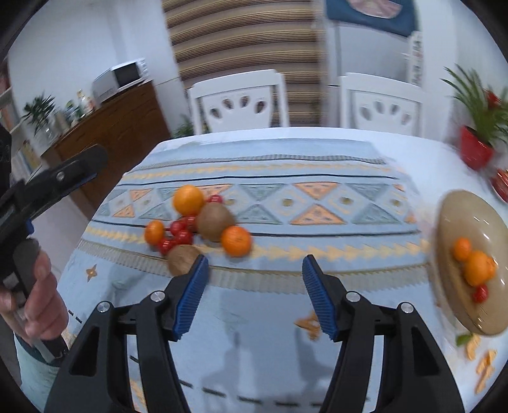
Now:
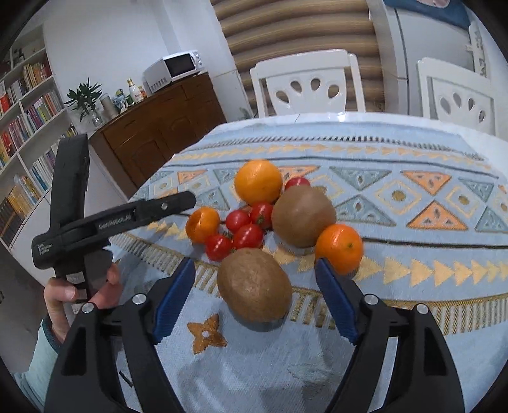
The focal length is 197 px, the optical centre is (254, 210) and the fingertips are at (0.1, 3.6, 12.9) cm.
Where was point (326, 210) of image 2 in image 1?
[227, 218]
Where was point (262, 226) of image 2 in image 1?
[191, 231]
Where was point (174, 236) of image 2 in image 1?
[135, 242]
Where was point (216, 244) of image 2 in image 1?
[164, 244]
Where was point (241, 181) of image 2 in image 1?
[177, 201]
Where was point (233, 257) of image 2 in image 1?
[174, 250]
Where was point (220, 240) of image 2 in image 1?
[167, 241]
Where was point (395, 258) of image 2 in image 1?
[277, 245]
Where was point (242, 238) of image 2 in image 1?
[180, 239]
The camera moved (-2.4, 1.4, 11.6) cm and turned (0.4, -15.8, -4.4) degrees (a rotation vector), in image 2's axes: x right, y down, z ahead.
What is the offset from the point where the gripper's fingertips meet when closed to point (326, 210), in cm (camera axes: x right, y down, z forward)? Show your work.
In image 1: (227, 218)
Lens distortion: too large to triangulate
Estimated depth ≈ 16.0 cm
Right of the camera ≈ 6.2 cm
Down from the camera ≈ 0.0 cm
Offset = (right, down, depth) - fingertips = (6.2, 0.0, 16.0) - (0.1, 3.6, 12.9) = (6.1, -3.6, 3.1) cm
Between the fingers? no
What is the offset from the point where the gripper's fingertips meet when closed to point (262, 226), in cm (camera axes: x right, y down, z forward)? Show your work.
In image 1: (191, 231)
Lens distortion: too large to triangulate
Estimated depth ≈ 20.2 cm
Right of the camera = (x - centre x) * depth / focal length = (262 - 254) * 20.2 / 197 = 0.8 cm
Down from the camera = (y - centre y) * depth / focal length = (226 - 210) * 20.2 / 197 = 1.6 cm
Offset = (right, down, depth) - fingertips = (0.8, 1.6, 20.2) - (0.1, 3.6, 12.9) = (0.7, -2.0, 7.3) cm
Between the fingers? no
